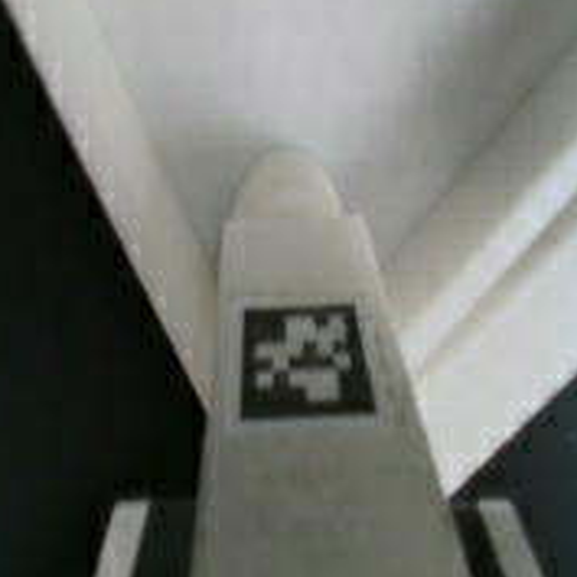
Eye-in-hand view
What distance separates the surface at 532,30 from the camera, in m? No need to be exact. About 0.14 m.
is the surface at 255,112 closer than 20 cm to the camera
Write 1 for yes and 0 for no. 1
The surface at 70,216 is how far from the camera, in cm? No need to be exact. Maybe 14 cm.
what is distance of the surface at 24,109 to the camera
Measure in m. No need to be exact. Looks like 0.14 m.
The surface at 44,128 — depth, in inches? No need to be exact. 5 in or so.
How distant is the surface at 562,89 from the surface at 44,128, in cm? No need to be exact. Around 14 cm.
